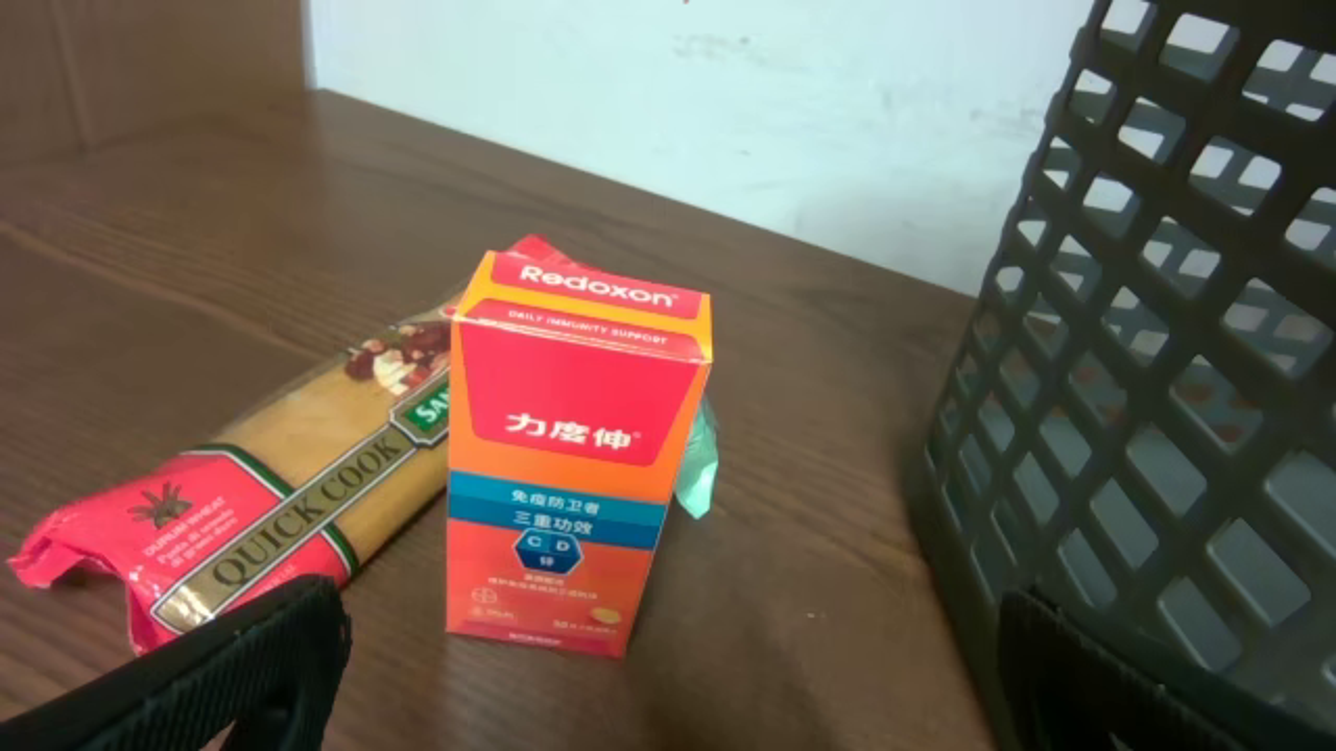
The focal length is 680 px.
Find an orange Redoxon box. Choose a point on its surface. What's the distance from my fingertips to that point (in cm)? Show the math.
Where the fingertips would meet: pixel (665, 616), depth: about 9.5 cm
Orange Redoxon box: pixel (581, 355), depth: about 17.7 cm
Forward = object depth - fingertip depth = 17.7 - 9.5 = 8.2 cm
Right of the fingertips: about -2.3 cm
Down from the fingertips: about -3.9 cm
Total distance = sqrt(forward^2 + right^2 + down^2) = sqrt(8.2^2 + (-2.3)^2 + (-3.9)^2) = 9.4 cm
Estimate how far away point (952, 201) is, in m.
0.56
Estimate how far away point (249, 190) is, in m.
0.49
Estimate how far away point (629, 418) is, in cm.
19.0
